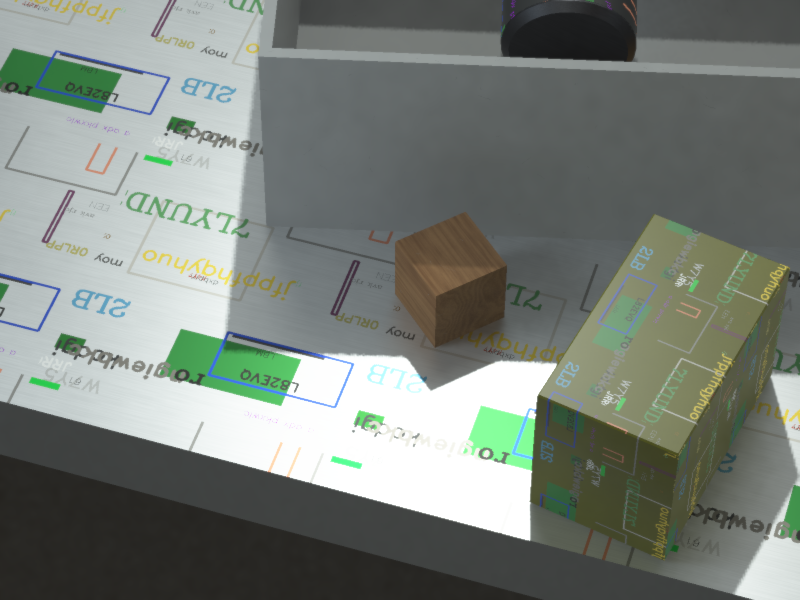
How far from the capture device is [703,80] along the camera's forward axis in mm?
1285

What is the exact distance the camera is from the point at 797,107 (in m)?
1.296

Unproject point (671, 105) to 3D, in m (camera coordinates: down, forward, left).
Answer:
(-0.091, 1.299, -0.128)

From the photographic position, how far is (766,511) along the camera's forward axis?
4.169 ft

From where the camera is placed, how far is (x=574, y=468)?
1236 mm

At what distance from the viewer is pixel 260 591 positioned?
90.2 cm

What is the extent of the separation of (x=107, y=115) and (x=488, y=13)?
0.693 feet

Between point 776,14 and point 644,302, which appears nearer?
point 644,302

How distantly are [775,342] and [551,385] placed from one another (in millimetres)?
139

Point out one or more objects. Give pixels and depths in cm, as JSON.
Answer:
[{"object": "block", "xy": [450, 279], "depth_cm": 130.8}]

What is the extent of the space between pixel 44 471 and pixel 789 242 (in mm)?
578

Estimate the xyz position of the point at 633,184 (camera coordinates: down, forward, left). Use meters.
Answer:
(-0.056, 1.343, -0.113)

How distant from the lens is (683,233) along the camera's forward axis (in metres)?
1.271

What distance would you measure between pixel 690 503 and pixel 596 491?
48mm

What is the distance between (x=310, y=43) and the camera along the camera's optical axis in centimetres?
145.8

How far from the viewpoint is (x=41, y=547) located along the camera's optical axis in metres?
0.924

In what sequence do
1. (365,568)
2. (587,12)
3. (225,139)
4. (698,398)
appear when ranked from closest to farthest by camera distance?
(365,568) < (698,398) < (587,12) < (225,139)

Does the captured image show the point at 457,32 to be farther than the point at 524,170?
Yes
